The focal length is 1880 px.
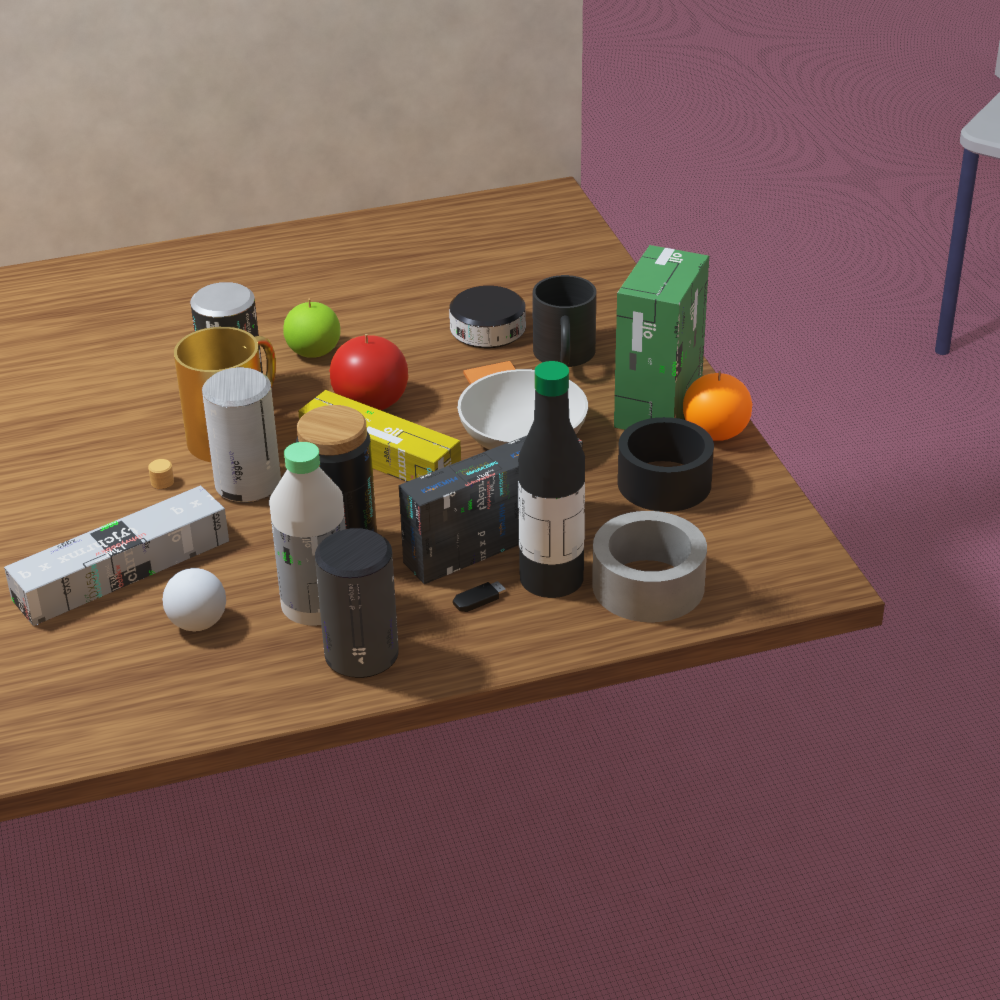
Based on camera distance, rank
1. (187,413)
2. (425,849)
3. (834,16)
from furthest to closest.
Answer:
1. (834,16)
2. (425,849)
3. (187,413)

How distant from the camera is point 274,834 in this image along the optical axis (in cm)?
265.9

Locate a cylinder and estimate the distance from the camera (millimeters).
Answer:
[161,473], 1869 millimeters

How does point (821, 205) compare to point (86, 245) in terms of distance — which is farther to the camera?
point (821, 205)

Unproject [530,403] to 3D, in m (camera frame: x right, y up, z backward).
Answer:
(0.032, 0.101, -1.972)

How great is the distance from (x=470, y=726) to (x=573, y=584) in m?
1.128

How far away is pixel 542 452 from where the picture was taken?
5.408ft

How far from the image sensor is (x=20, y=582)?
1.703 m

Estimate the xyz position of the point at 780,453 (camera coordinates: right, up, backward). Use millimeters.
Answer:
(504, 84, -3375)

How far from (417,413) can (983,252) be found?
228.5cm

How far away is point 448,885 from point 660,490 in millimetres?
955

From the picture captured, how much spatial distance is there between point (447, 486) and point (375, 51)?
731 millimetres

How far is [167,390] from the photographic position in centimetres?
202.4

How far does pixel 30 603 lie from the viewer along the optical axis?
5.580ft

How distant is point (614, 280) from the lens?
219.4 centimetres

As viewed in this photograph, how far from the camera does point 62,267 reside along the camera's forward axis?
7.349 ft

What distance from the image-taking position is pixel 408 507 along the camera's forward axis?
172.3cm

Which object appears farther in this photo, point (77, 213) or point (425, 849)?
point (425, 849)
